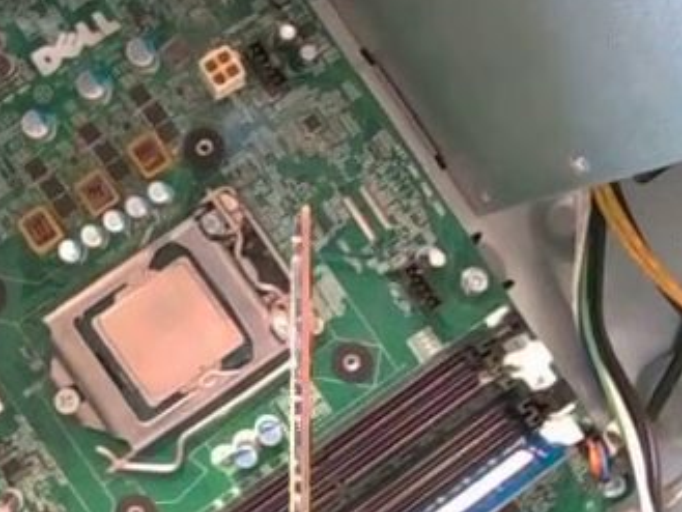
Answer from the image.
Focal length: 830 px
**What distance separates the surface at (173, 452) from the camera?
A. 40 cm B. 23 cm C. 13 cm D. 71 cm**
B

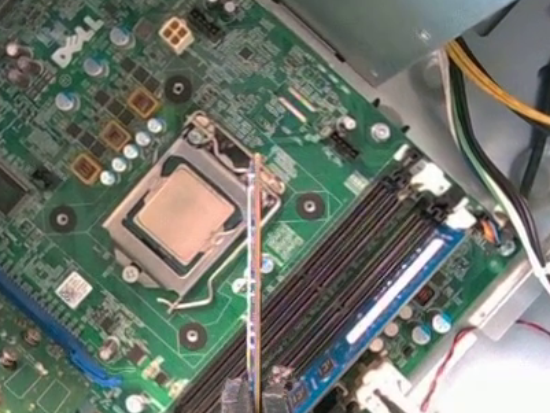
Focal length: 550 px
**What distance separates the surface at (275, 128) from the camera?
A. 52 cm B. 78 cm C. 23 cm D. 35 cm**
C

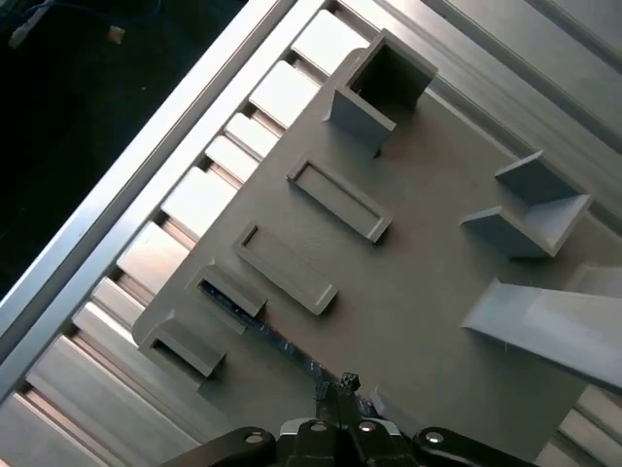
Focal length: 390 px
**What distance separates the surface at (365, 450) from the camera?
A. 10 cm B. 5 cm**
A

